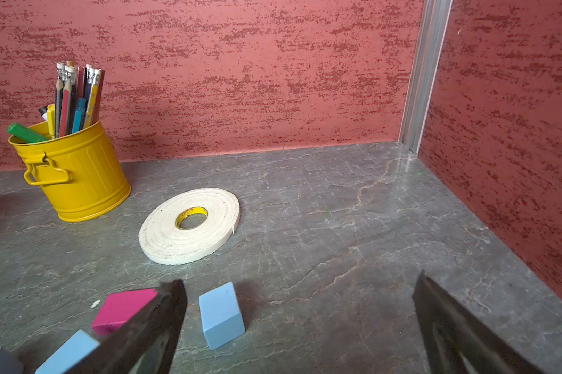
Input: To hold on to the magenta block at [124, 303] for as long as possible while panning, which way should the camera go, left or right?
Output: left
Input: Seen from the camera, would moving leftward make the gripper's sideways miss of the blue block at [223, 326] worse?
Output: no
